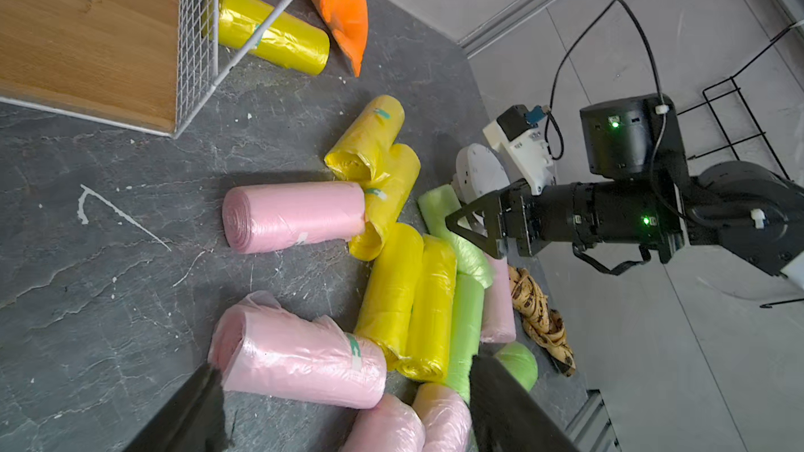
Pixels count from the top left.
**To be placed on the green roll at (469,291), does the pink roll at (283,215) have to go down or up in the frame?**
Down.

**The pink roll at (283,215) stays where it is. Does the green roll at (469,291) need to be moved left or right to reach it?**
Left.

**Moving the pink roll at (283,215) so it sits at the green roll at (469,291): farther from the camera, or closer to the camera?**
Farther.

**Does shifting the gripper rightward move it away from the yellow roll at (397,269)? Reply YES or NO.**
NO.

